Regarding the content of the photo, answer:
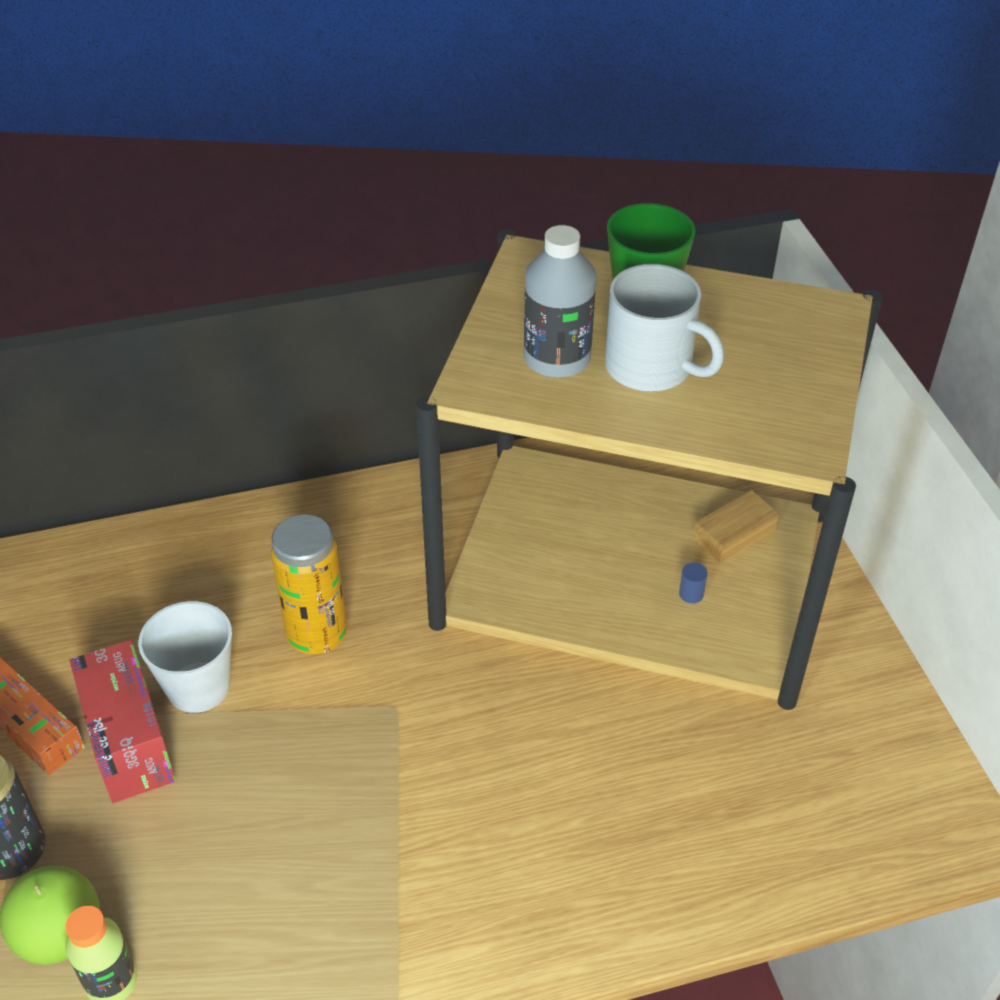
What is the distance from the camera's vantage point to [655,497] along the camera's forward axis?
1562 mm

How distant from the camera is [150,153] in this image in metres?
3.665

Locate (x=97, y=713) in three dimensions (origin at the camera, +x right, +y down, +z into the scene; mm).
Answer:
(-377, 200, 1279)

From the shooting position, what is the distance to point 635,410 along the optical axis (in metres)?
1.221

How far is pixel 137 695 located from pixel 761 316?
2.285 ft

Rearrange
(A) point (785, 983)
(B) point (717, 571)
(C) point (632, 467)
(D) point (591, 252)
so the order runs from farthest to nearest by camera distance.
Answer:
(A) point (785, 983)
(C) point (632, 467)
(B) point (717, 571)
(D) point (591, 252)

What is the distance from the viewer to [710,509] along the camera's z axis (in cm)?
154.9

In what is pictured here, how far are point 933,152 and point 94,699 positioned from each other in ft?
9.688

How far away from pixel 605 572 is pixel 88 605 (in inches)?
22.01

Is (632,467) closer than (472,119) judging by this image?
Yes

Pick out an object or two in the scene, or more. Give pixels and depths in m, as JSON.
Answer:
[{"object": "bottle", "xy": [99, 955], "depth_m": 1.111}, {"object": "mug", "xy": [656, 341], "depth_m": 1.196}]

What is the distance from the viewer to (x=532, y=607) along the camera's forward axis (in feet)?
4.755

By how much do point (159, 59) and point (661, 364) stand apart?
2742 mm

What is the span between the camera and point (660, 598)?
1458 millimetres

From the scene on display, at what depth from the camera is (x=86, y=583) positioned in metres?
1.492

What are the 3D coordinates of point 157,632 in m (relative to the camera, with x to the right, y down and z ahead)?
(-0.342, 0.132, 1.363)

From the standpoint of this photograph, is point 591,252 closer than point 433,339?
Yes

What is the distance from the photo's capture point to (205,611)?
4.493 feet
